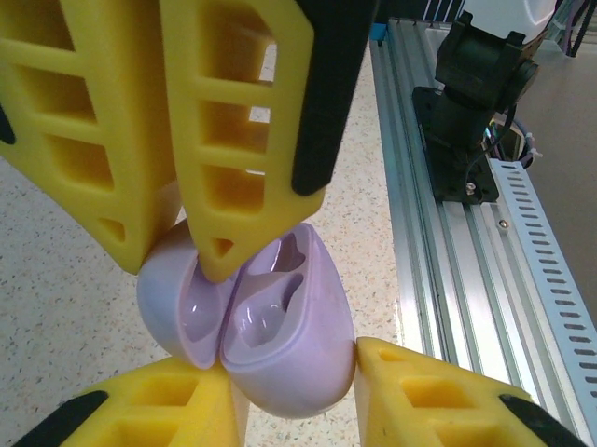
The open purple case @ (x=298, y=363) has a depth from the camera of 2.6 in.
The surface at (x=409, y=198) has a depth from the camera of 15.4 in.
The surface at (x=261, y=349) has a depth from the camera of 2.6 in.
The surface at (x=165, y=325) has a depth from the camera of 2.6 in.
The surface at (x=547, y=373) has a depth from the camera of 11.3 in.
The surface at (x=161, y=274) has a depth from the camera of 2.7 in.
